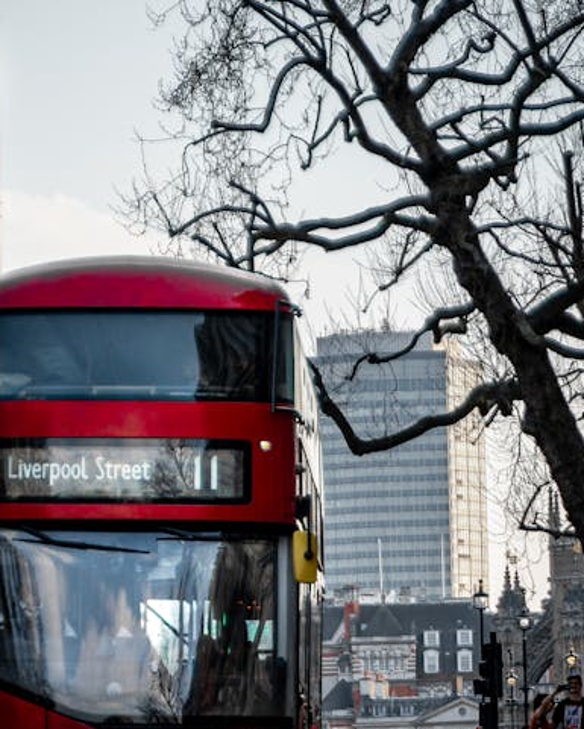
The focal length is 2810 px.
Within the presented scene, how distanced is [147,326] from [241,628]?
237 cm

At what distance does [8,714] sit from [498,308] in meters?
11.2

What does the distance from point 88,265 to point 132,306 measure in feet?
2.14

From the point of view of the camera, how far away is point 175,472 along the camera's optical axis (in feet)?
67.6

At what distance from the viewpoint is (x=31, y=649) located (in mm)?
20541

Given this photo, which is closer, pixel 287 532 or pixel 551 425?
pixel 287 532

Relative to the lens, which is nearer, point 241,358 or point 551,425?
point 241,358

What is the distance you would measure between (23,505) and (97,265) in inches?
85.7

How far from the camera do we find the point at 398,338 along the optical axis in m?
34.7

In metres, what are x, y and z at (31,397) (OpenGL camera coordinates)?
(-1.91, -0.24, -20.56)

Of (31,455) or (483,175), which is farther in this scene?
(483,175)

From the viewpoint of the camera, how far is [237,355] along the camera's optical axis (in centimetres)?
2097

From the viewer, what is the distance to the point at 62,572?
20520mm

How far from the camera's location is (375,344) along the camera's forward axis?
33.0 metres

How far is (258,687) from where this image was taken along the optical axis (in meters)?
20.9

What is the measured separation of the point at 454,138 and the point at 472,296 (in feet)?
6.81

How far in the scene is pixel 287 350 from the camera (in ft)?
69.3

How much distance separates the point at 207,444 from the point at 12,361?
1.58m

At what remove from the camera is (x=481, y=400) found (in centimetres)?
3207

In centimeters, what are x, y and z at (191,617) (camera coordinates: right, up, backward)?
(-74, -187, -2075)

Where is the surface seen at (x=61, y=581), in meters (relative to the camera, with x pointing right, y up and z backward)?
(-1.69, -1.59, -20.52)
